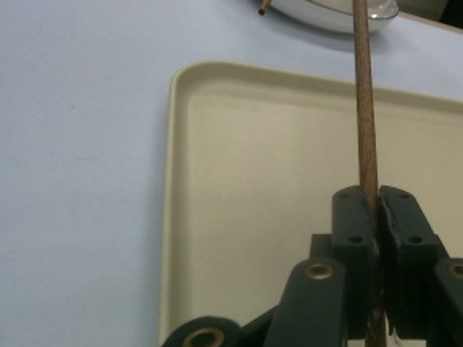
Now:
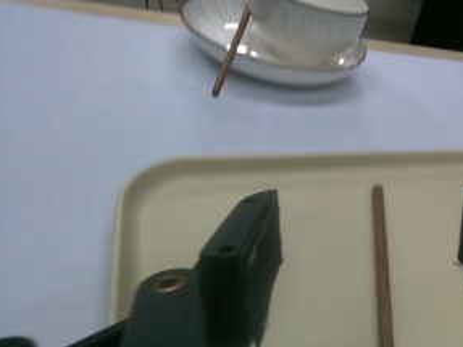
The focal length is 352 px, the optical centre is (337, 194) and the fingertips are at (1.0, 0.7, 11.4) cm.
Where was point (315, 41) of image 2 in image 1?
out of view
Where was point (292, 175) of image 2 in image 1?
[325, 97]
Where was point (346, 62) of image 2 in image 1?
[378, 16]
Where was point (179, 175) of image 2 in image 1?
[223, 78]
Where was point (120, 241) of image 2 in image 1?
[174, 120]
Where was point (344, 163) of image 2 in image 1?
[372, 96]
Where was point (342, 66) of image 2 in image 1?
[376, 16]
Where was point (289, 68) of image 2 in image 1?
[328, 8]
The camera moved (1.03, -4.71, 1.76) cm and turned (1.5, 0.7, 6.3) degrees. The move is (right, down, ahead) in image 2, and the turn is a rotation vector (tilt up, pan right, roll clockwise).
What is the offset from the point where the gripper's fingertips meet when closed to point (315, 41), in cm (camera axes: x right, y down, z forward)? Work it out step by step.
In image 1: out of view, so can't triangulate
Depth by eye ≈ 31.0 cm
Right of the camera = (x - centre x) × depth / focal length = (315 - 337) × 31.0 / 352 = -1.9 cm
Down from the camera = (y - centre y) × depth / focal length = (41 - 194) × 31.0 / 352 = -13.5 cm
From the fingertips = (right, down, depth) - fingertips = (-1.9, -13.5, 31.0) - (1.0, 0.7, 11.4) = (-2.9, -14.2, 19.6) cm
Between the fingers? no
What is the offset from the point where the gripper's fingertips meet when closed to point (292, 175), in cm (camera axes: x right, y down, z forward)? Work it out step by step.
In image 1: (325, 97)
Lens distortion: small
Corrected for the turn = (325, 97) rotated by (-1.5, -0.7, -6.3) degrees = (311, 109)
Parallax in y = 109 - 175 = -66 px
Pixels from centre = 109 - 194 = -85 px
Depth = (focal length × move down - pixels from centre × move ahead) / parallax = (352 × (-4.71) - (-85) × 1.76) / (-66) = (-1657.92 - (-149.6)) / (-66) = -1508.32 / (-66) = 22.9 cm
Right of the camera = (x - centre x) × depth / focal length = (292 - 337) × 22.9 / 352 = -2.9 cm
Down from the camera = (y - centre y) × depth / focal length = (175 - 194) × 22.9 / 352 = -1.2 cm
From the fingertips = (right, down, depth) - fingertips = (-2.9, -1.2, 22.9) - (1.0, 0.7, 11.4) = (-3.9, -1.9, 11.5) cm
Between the fingers? no
